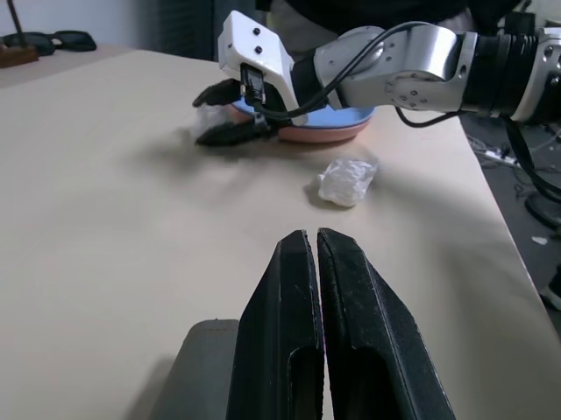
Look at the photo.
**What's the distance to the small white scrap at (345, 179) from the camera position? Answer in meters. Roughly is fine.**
0.30 meters

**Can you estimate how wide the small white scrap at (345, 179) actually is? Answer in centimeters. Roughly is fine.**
5 centimeters

